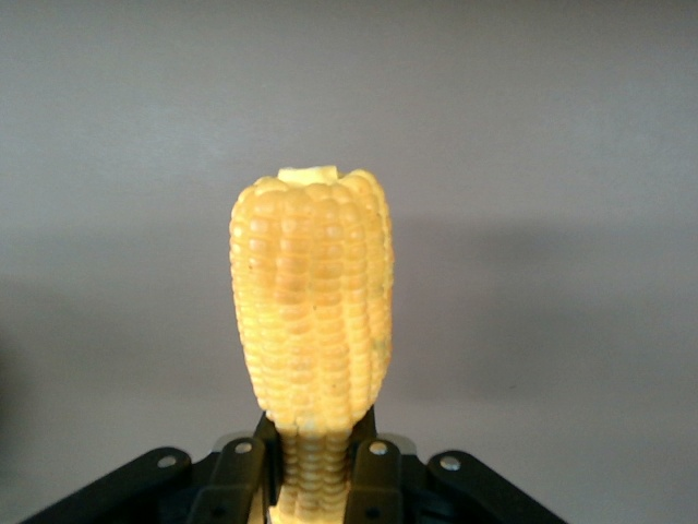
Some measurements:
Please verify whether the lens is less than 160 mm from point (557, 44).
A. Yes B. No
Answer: B
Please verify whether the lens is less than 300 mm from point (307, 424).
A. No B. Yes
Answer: B
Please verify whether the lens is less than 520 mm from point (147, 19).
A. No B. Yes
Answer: B
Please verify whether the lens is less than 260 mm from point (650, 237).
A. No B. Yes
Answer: A
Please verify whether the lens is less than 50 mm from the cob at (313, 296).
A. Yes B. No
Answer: B
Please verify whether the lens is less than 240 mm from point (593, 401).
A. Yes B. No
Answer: B
